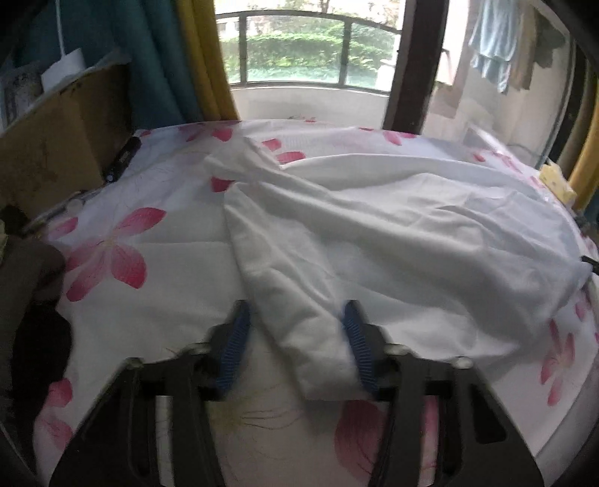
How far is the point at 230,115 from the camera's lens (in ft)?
0.911

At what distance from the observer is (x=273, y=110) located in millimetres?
1477

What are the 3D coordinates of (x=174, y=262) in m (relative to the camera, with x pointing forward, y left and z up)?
(0.141, 0.082, -0.011)

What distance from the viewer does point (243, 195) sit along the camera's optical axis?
0.176 m

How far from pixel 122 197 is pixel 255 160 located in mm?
140

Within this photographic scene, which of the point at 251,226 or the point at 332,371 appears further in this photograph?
the point at 251,226

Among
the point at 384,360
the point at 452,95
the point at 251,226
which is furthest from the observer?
the point at 452,95

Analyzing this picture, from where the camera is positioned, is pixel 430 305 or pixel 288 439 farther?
pixel 430 305

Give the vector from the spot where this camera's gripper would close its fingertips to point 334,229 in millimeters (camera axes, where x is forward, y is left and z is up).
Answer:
(24, -26, 45)

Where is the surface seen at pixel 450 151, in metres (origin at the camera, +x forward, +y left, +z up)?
(0.305, -0.262, 0.159)

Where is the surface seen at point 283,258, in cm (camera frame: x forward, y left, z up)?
(13.7, 0.7, -0.8)

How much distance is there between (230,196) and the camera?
0.582 ft

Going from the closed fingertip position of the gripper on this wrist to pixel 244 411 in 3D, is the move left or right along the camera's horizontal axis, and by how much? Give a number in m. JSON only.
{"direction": "left", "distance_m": 0.025}

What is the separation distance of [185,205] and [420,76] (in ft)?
1.442

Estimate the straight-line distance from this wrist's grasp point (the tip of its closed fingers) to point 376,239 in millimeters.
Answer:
66

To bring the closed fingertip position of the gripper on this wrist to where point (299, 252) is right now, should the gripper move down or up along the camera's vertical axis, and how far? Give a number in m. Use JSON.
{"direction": "up", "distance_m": 0.031}

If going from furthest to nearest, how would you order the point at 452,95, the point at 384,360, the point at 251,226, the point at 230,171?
the point at 452,95, the point at 230,171, the point at 251,226, the point at 384,360

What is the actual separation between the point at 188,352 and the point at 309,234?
0.107m

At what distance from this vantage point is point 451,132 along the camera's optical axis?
1618 mm

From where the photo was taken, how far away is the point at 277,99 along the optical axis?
142.7cm

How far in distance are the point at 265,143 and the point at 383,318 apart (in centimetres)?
22.5

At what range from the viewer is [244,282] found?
5.24 inches

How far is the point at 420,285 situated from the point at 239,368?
11.7 centimetres

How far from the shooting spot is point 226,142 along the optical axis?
0.245 metres

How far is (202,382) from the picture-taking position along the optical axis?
6.3 cm

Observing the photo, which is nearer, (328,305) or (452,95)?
(328,305)
